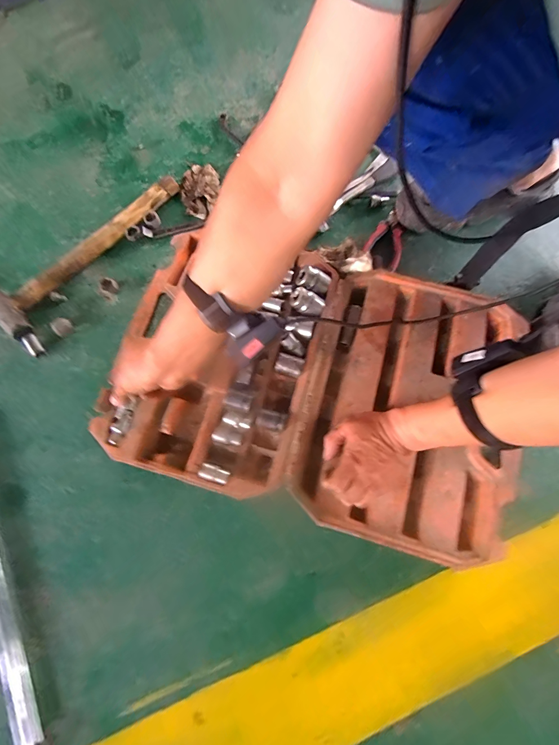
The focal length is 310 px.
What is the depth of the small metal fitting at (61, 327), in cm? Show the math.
Endpoints: (53, 333), (70, 320)
Real size ~ 3.6 cm
Size in the image = sqrt((70 - 53)**2 + (333 - 320)**2) = 21 px
Distance from the camera = focal length * real size / size in the image = 310 * 3.6 / 21 = 53.1 cm
